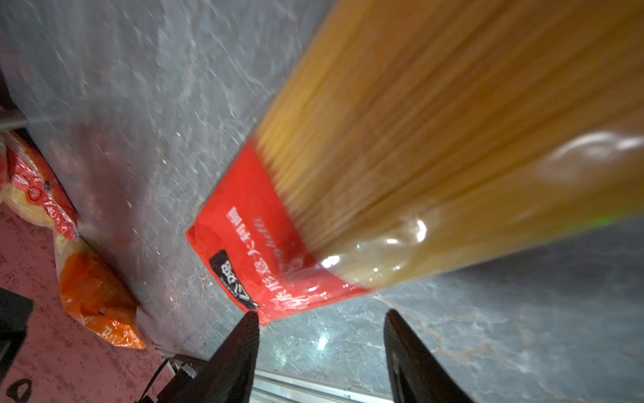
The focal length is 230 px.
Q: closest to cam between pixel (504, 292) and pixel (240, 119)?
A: pixel (504, 292)
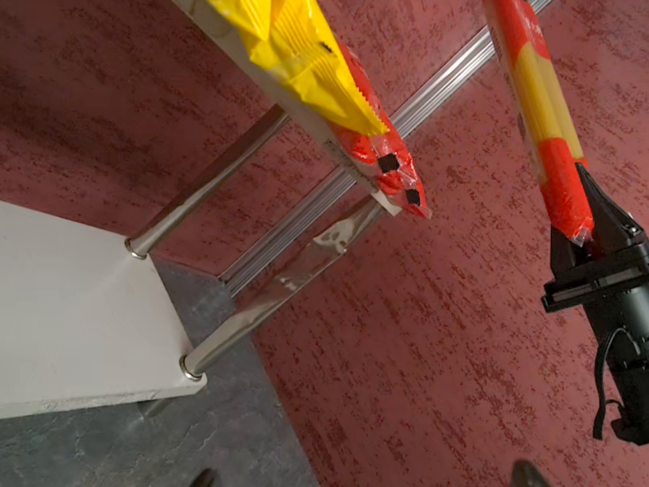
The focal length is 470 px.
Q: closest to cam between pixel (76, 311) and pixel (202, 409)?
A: pixel (76, 311)
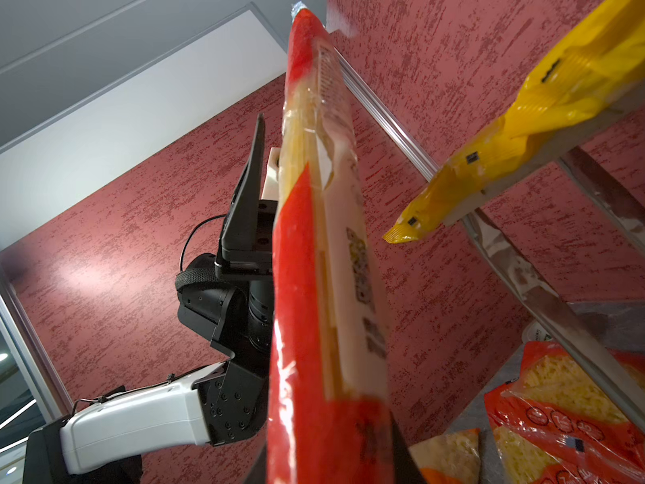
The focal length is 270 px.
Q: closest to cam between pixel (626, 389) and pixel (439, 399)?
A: pixel (626, 389)
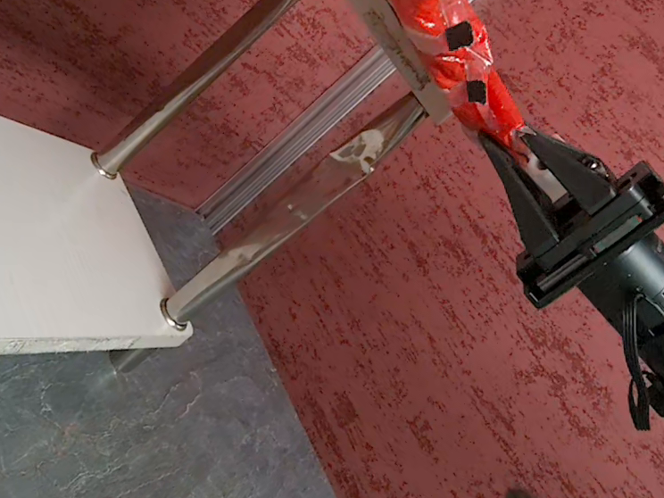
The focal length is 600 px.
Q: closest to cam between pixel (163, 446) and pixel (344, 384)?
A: pixel (163, 446)
